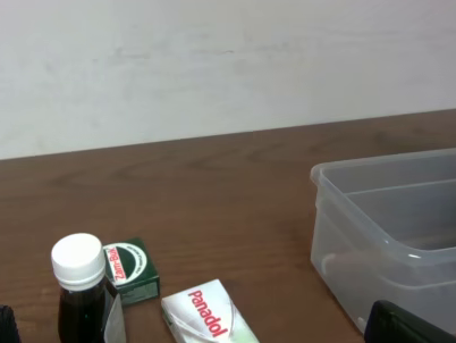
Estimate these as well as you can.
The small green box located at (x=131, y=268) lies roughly 23 cm from the fingertips.
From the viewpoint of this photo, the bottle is 22 cm away.
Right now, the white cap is 12 cm from the gripper tips.
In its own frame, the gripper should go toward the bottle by 5 cm to the left and 10 cm down.
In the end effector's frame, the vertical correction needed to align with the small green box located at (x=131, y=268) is 13 cm down.
